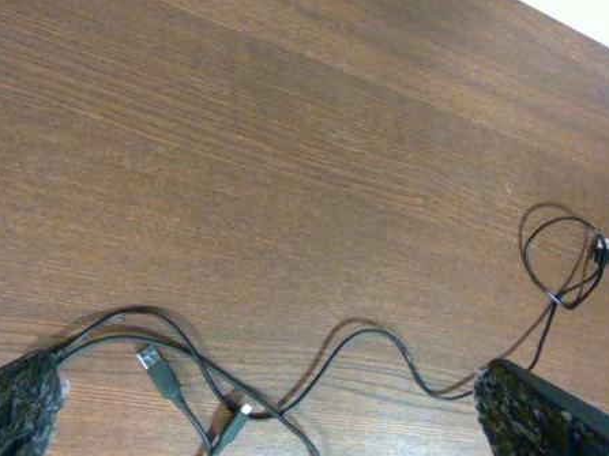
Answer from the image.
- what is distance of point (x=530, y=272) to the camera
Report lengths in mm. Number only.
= 458
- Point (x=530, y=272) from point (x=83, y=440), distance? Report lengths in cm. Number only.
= 42.4
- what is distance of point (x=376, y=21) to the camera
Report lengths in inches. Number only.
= 15.7
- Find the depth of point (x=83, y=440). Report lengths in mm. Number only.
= 290
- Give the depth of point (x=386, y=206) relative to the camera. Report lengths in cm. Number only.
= 39.3
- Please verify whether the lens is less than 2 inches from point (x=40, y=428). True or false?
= False
